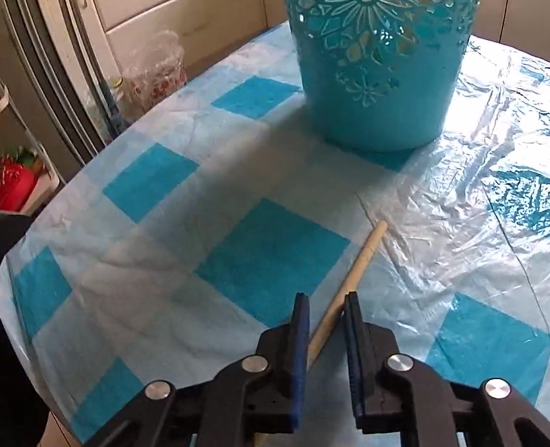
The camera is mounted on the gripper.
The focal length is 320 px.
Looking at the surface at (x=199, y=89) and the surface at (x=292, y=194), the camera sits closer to the surface at (x=292, y=194).
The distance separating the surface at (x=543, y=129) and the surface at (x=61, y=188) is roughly 658 mm.
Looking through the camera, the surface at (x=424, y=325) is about 112 mm away.
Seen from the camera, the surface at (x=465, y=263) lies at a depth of 124 mm.
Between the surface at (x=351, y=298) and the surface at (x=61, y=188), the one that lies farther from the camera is the surface at (x=61, y=188).
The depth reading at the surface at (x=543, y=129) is 171 mm.
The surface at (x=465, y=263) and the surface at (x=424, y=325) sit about 38 mm from each other.
